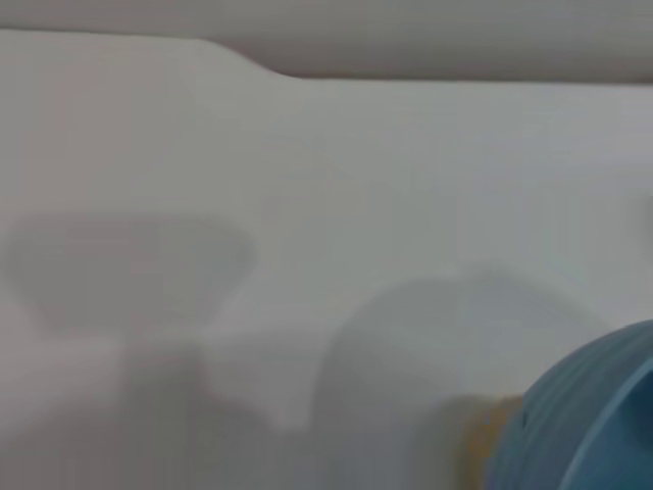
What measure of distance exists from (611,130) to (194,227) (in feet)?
0.973

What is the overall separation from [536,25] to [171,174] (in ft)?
0.866

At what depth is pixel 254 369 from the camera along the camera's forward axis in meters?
0.281

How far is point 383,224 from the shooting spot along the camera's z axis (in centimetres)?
33.6

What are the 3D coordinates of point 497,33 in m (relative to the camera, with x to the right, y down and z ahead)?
(0.116, -0.140, 0.409)

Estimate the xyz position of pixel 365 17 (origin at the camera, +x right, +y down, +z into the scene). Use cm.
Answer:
(2.7, -13.3, 36.1)

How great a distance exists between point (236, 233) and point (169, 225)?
32mm

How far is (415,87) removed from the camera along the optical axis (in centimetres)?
38.8

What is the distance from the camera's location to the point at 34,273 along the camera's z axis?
0.269 metres

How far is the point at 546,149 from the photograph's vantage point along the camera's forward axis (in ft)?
1.308

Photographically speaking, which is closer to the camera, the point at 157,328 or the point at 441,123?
the point at 157,328

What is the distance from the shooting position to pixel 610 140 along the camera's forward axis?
1.383 ft

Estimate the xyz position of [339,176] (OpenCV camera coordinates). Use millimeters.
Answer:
(11, -39, 340)

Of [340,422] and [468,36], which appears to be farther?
[468,36]

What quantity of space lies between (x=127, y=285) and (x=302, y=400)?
94 millimetres

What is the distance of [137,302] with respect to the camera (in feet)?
0.910

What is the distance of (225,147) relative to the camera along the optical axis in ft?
1.069

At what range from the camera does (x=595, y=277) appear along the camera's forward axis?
366 millimetres

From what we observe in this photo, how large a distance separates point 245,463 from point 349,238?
124 millimetres

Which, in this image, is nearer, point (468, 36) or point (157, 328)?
point (157, 328)

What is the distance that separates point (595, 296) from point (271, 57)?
0.235 metres
